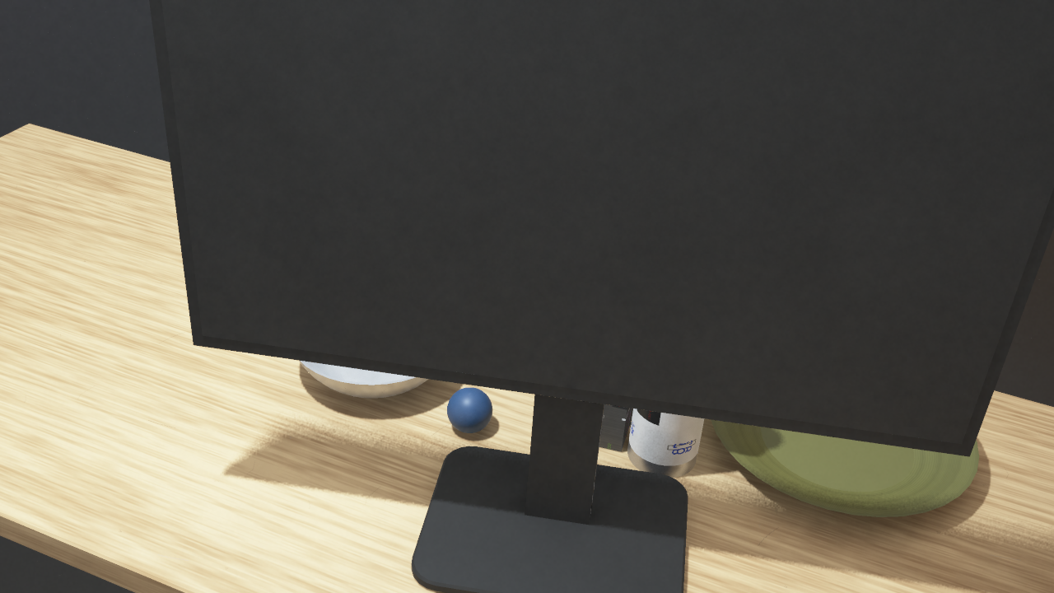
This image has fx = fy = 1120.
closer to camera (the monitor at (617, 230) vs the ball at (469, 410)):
The monitor.
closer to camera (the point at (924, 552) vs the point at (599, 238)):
The point at (599, 238).
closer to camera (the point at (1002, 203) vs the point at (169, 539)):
The point at (1002, 203).
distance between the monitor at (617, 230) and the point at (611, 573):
297 mm.
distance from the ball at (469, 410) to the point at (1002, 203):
498 mm.
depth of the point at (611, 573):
901 mm.
